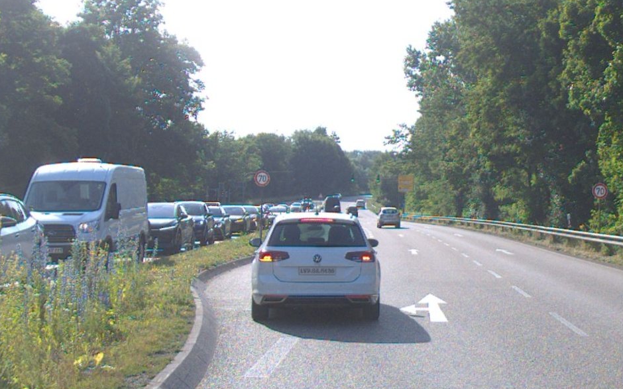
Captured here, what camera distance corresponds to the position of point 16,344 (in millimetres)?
9615

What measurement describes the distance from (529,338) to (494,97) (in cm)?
4739

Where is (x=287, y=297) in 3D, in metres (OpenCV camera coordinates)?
(-0.29, 1.24, 13.60)

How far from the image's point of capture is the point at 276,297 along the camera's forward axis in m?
13.5

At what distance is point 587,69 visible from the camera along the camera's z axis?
43931 millimetres

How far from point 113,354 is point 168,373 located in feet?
3.91

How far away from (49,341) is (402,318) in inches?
248

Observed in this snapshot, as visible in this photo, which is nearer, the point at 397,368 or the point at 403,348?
the point at 397,368

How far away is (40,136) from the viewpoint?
60769 millimetres

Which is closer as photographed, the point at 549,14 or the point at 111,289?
the point at 111,289

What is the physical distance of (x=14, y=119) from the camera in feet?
203

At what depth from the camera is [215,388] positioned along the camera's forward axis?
9141 millimetres

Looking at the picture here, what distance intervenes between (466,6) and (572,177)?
14.6 meters

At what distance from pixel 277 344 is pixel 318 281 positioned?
146cm

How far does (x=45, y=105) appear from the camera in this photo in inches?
2520

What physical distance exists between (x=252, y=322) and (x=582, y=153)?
43751 millimetres

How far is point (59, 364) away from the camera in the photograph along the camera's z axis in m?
8.90

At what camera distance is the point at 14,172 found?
72233mm

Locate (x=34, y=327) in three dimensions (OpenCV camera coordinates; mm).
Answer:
(-2586, 1186, 10334)

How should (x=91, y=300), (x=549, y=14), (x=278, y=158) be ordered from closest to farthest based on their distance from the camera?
(x=91, y=300) < (x=278, y=158) < (x=549, y=14)

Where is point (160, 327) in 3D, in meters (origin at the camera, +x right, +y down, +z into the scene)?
(-1.64, 1.39, 11.90)

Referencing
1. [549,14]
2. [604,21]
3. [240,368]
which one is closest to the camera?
[240,368]

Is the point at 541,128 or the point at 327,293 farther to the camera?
the point at 541,128
